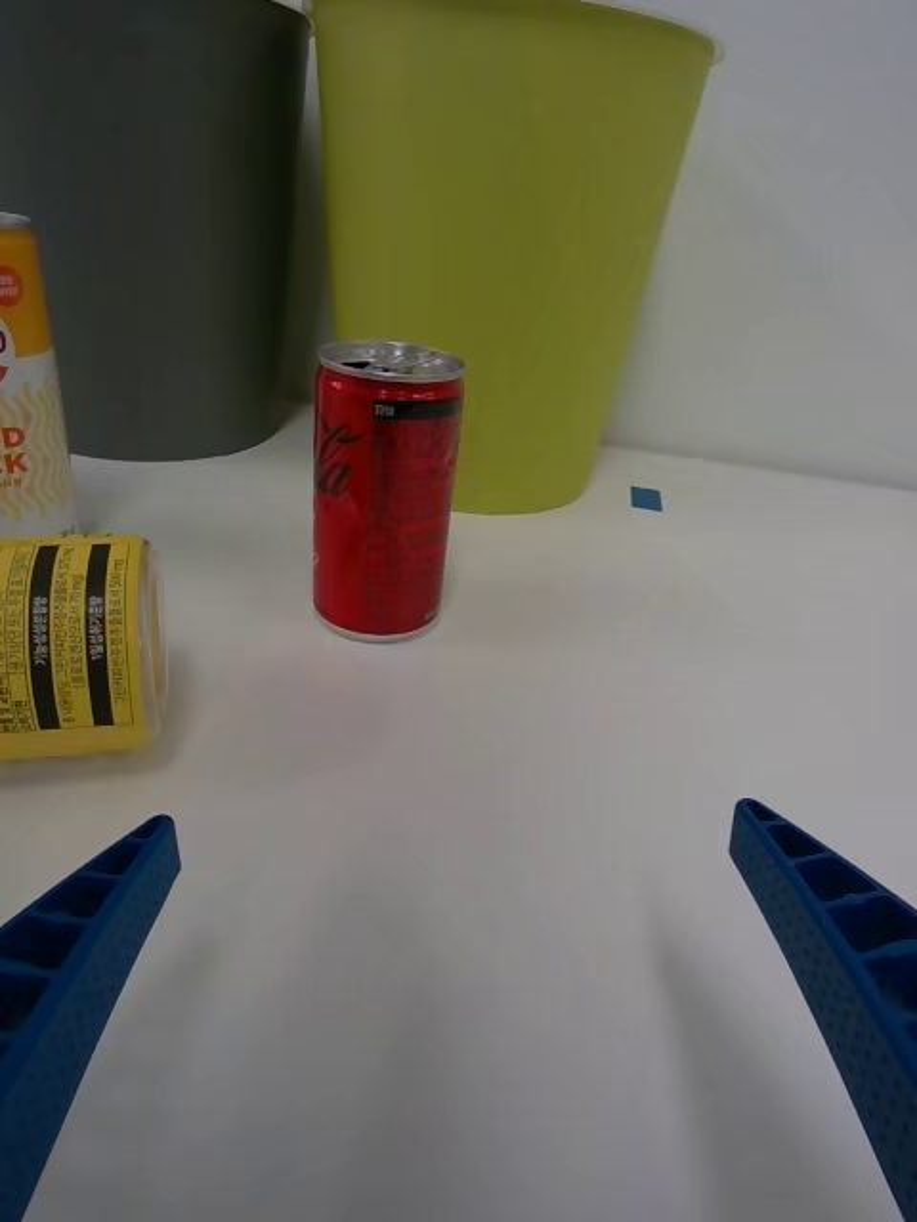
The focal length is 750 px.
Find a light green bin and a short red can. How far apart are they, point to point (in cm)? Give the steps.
Light green bin: pixel (501, 239), depth ≈ 34.1 cm
Short red can: pixel (388, 493), depth ≈ 26.2 cm
Offset in the image plane ≈ 13.7 cm
Depth offset = 34.1 − 26.2 = 7.9 cm
Straight-line distance = √(offset in the image plane² + depth offset²) = √(13.7² + 7.9²) = 15.8 cm
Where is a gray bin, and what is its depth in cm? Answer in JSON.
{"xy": [144, 210], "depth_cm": 36.3}
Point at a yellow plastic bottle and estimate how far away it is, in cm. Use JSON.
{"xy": [69, 642], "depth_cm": 19.0}
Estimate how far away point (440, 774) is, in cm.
23.5
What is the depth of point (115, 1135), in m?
0.140
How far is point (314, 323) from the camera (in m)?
0.529
